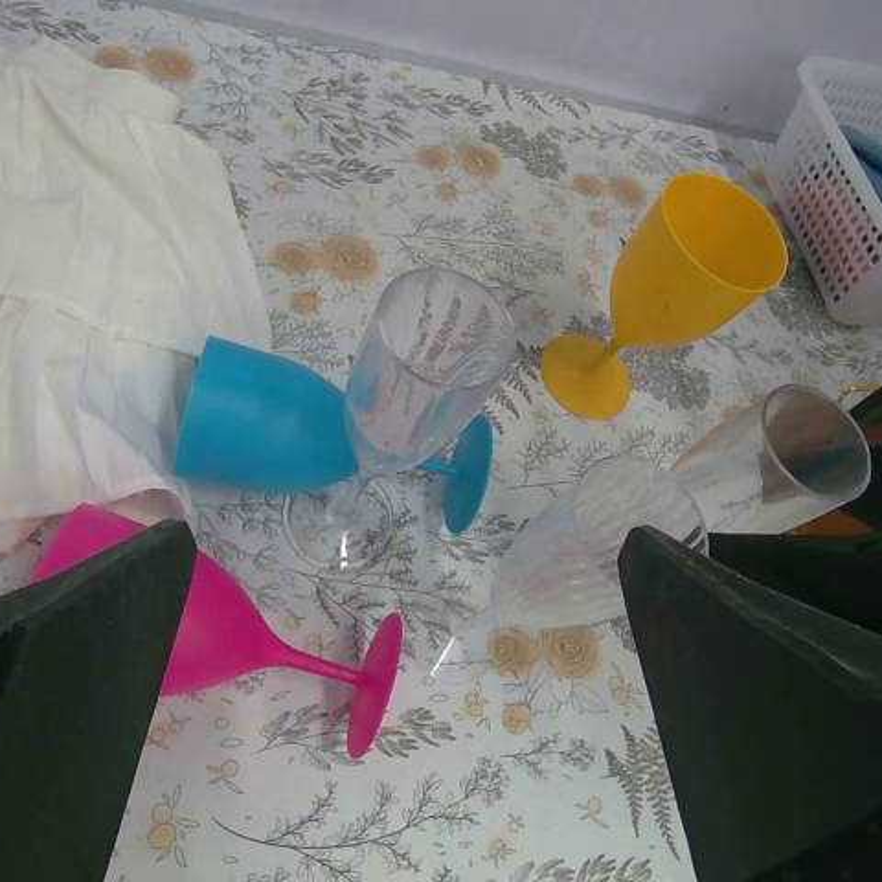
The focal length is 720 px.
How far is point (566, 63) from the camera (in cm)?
69.8
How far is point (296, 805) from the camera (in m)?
0.366
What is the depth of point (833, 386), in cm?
61.9
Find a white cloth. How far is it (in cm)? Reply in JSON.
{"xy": [37, 256], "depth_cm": 39.8}
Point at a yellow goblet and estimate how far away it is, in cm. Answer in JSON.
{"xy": [675, 285], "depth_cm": 39.7}
